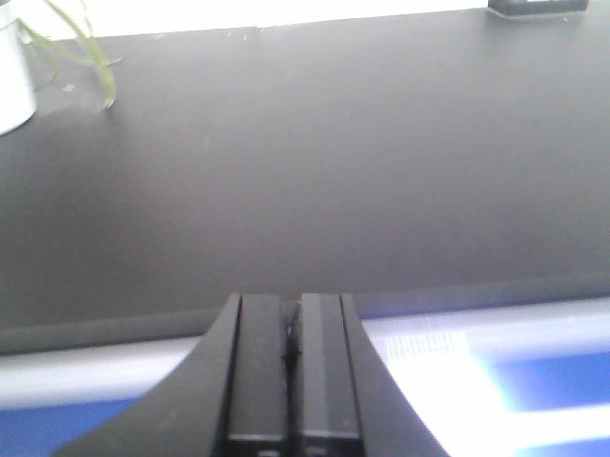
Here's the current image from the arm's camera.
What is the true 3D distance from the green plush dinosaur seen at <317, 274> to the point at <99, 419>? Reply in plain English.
I can't tell, because I don't see any green plush dinosaur.
Point to the worktop, then give the depth in metres.
<305, 171>, 0.430 metres
what depth is the point at <251, 310> at
Reply in plain English.
Somewhere near 0.113 metres.
